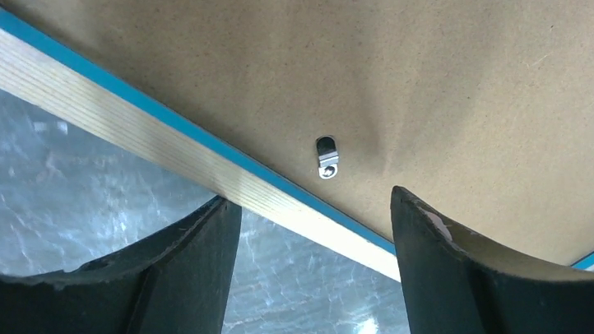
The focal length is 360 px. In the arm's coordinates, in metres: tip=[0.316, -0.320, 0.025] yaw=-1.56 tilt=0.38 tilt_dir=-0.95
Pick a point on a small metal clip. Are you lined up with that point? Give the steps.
Small metal clip: pixel (327, 153)
Going straight down, the gripper lands at: (307, 178)
Offset right in the picture ~ 0.007 m
Offset up in the picture ~ 0.015 m
Picture right, in the arm's axes = (cos(yaw), sin(yaw)) = (cos(-1.56), sin(-1.56)) = (0.011, -1.000)
Picture up, in the arm's axes = (-sin(yaw), cos(yaw)) = (1.000, 0.011)
Move = offset right * picture right + offset up * picture up = 0.007 * (0.011, -1.000) + 0.015 * (1.000, 0.011) = (0.015, -0.007) m
New position = tip + move = (0.316, -0.320) + (0.015, -0.007) = (0.331, -0.327) m
Length of the move = sqrt(0.015**2 + (-0.007)**2) = 0.017 m
Lined up (within 0.02 m)? 0.017 < 0.02, so yes
